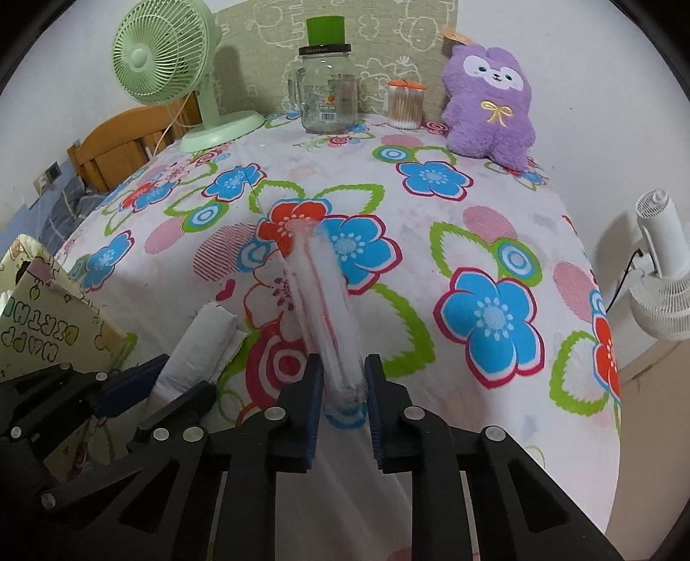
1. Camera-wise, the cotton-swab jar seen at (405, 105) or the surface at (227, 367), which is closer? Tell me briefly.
Pretty sure it's the surface at (227, 367).
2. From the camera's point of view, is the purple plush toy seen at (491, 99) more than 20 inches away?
No
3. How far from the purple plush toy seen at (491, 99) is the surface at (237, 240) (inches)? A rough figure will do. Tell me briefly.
Estimated: 14 inches.
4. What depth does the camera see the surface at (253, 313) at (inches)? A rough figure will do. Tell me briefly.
I'd estimate 6 inches.
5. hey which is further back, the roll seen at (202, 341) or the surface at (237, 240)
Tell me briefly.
The more distant is the surface at (237, 240).
